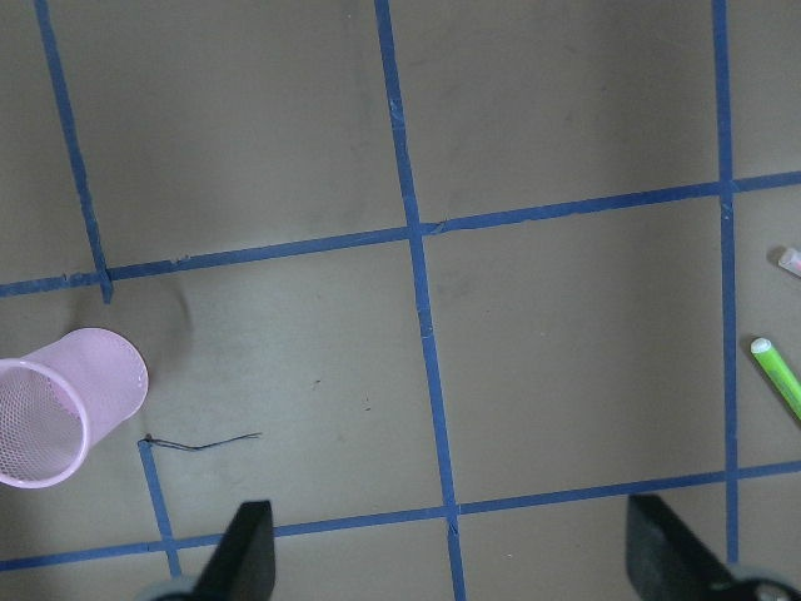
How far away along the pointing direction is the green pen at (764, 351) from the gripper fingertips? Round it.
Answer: 12in.
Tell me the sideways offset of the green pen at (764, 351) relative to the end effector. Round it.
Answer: 11in right.
